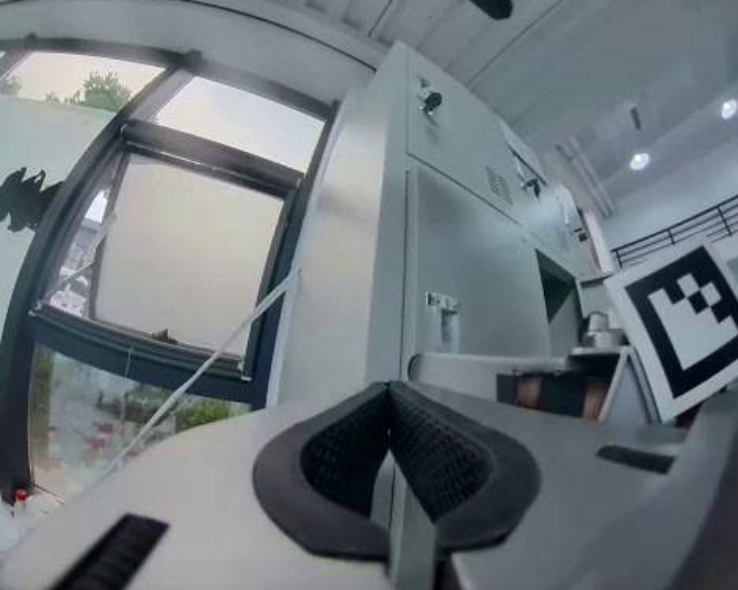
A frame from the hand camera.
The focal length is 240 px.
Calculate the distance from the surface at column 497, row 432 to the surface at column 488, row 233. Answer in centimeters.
Roughly 28.6 cm.
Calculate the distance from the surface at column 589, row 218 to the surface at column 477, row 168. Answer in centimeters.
Roughly 660.8 cm.
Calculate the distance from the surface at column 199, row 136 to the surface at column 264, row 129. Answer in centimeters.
Roughly 34.6 cm.
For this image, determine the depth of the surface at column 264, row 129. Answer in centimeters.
About 99.9 cm.
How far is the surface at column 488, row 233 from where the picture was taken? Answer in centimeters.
Depth: 28.9 cm.
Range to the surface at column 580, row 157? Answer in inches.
Around 123.4 in.
